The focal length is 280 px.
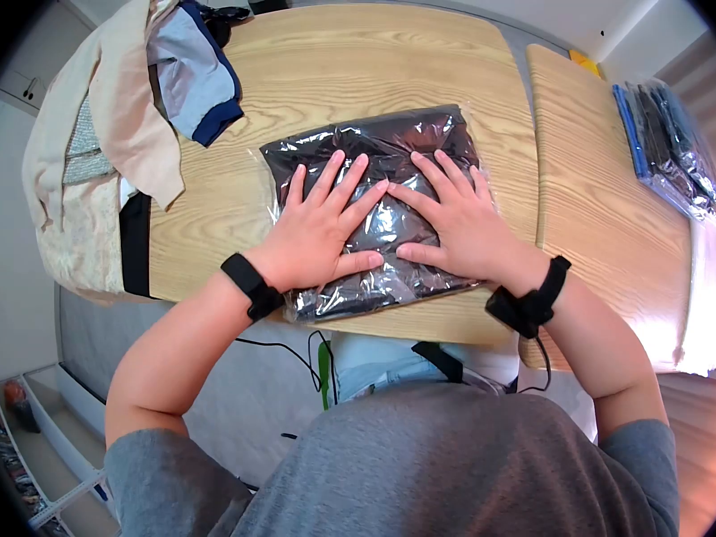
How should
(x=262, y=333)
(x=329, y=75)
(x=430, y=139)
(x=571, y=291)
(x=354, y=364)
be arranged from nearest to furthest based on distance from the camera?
(x=571, y=291)
(x=430, y=139)
(x=329, y=75)
(x=354, y=364)
(x=262, y=333)

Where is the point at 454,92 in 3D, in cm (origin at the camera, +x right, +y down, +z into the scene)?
(13.4, -25.5, 31.8)

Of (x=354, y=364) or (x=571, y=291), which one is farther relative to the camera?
(x=354, y=364)

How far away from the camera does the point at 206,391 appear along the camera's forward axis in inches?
43.14

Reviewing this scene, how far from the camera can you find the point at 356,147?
286 millimetres

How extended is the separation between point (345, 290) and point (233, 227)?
6.92 inches

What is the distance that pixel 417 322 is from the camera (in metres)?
0.31

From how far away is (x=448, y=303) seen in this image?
31.0 centimetres

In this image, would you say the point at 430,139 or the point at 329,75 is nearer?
the point at 430,139

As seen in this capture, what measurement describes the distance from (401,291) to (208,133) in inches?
14.20

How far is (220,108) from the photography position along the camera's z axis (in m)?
0.33

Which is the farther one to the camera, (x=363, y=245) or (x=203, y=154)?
(x=203, y=154)

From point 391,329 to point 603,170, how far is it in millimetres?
415

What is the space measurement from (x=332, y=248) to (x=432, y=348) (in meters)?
0.28

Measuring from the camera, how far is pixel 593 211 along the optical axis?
0.939 ft

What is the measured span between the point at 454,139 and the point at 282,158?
20.3 cm

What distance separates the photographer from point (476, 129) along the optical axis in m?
0.31

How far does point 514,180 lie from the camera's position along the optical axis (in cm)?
30.8

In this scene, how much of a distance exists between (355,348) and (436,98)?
0.47 m

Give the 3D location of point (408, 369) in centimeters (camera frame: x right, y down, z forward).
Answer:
(8.5, 17.1, 44.1)

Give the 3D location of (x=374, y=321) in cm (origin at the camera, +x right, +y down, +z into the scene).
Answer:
(1.9, 6.1, 31.2)

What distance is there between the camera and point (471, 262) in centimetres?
24.9

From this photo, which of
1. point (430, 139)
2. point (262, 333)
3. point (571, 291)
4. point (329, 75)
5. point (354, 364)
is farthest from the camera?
point (262, 333)
